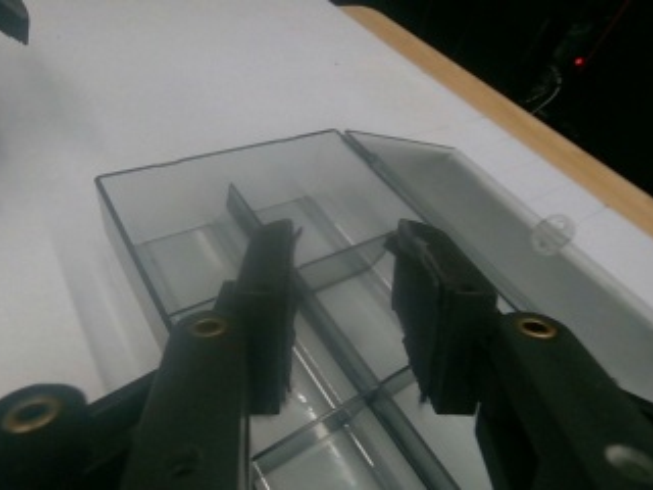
Q1. What distance separates the box at (184, 254) from the camera? Measure in centimeters.
A1. 21cm.

Q2. Please estimate how far the spot at pixel (156, 201) lies from the box at (184, 254). Measure in centimeters.
A2. 3cm.

Q3. What depth would a depth sensor at the camera report for the spot at pixel (592, 272)? Measure in centimeters.
A3. 27cm.

